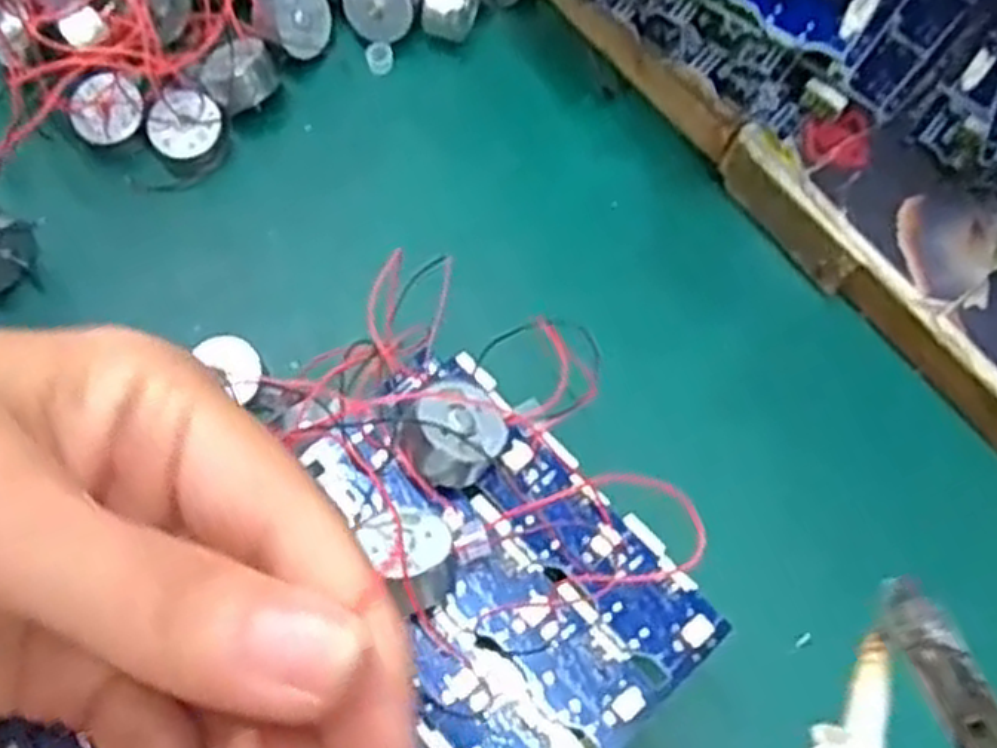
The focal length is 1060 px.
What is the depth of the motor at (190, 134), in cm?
34.0
